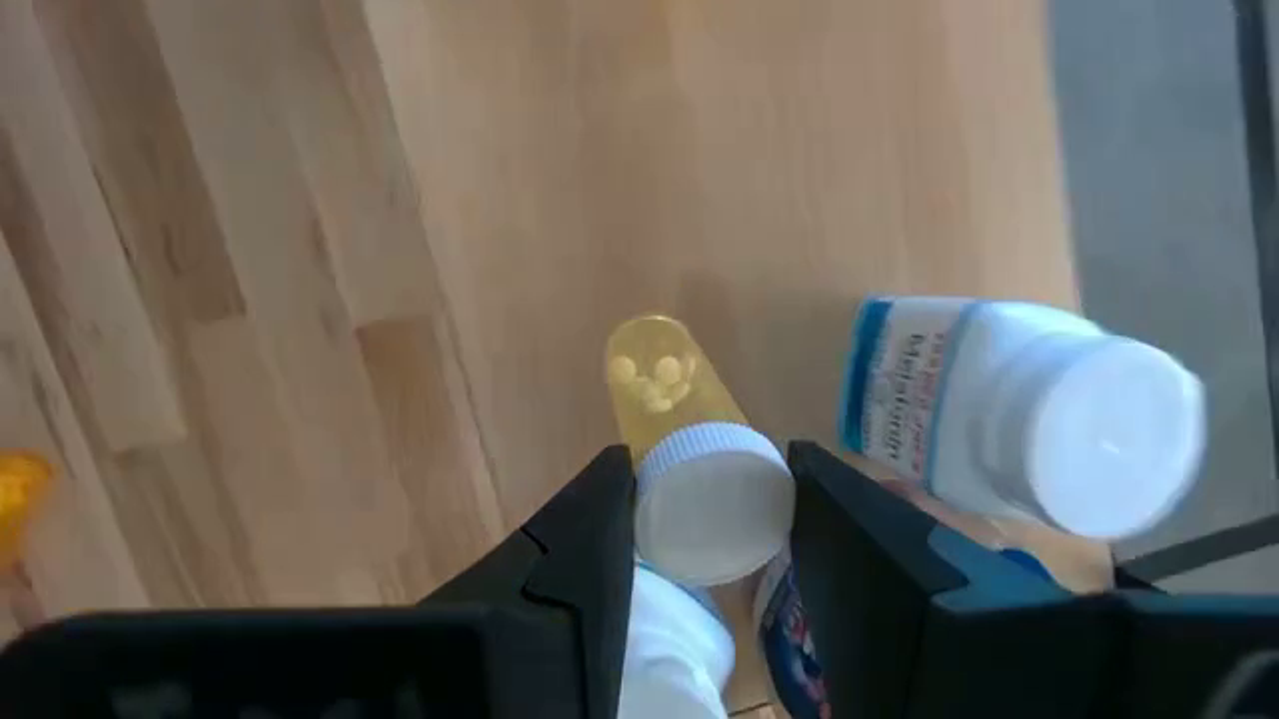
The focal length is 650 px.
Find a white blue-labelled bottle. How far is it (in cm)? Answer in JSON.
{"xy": [1020, 418], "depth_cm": 12.3}
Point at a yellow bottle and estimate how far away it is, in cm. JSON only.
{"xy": [654, 380], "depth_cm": 15.7}
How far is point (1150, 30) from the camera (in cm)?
127.6
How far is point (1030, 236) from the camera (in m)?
0.204
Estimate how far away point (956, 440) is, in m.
0.140
